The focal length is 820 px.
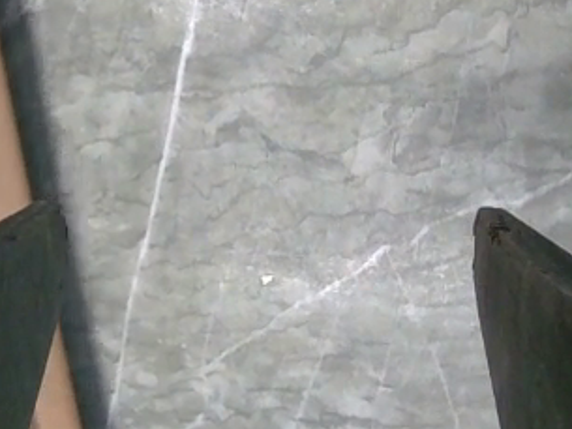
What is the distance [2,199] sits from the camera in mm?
306

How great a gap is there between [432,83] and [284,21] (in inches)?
1.97

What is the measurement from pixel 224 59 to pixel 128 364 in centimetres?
13.1

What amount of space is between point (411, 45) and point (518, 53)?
0.100ft

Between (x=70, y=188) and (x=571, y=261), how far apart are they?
0.228 meters

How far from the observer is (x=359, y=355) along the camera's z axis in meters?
0.272

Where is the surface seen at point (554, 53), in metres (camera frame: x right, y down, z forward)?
(0.072, -0.043, 0.213)

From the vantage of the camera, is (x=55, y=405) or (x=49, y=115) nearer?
(x=49, y=115)

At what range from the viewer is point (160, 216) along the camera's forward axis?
292mm

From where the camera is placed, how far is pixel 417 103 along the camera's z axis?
23.5 centimetres

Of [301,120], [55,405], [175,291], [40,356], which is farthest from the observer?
[55,405]

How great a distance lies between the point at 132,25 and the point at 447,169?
117 mm

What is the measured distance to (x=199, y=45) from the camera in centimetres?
26.3

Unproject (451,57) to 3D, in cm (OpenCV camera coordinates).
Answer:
(4.7, -4.5, 22.6)

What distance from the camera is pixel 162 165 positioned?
0.285m

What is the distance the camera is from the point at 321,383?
282 mm

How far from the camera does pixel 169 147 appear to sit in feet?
0.920

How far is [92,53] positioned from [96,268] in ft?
0.273

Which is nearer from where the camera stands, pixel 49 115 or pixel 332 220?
pixel 332 220

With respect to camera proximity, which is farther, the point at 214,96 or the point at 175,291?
the point at 175,291

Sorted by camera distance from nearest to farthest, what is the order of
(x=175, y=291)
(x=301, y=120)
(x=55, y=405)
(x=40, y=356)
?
(x=40, y=356) < (x=301, y=120) < (x=175, y=291) < (x=55, y=405)

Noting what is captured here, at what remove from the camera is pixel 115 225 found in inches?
11.93

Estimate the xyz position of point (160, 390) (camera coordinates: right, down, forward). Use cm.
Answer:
(-4.8, 6.6, 31.9)
